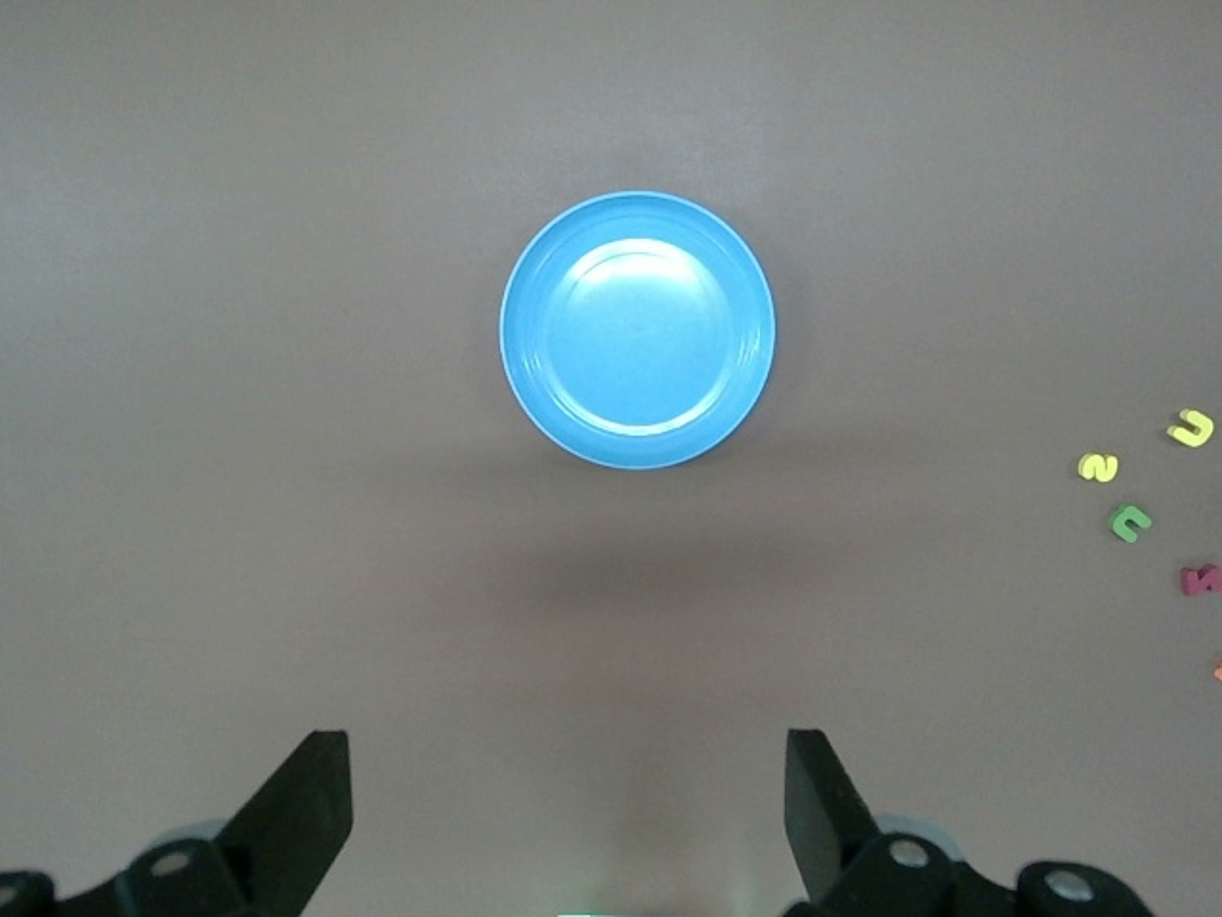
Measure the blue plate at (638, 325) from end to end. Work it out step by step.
True size ≈ 19.7 cm
Edge pixels: (637, 191), (637, 469)
Size in pixels = 469 - 191 = 278 px
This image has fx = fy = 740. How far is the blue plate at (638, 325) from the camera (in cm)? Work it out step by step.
Distance from the camera = focal length · true size / size in pixels = 740 · 19.7 / 278 = 52.4 cm
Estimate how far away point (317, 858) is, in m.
0.133
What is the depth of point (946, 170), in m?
0.515
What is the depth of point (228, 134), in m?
0.538
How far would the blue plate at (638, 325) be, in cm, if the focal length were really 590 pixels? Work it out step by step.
Distance from the camera = focal length · true size / size in pixels = 590 · 19.7 / 278 = 41.8 cm
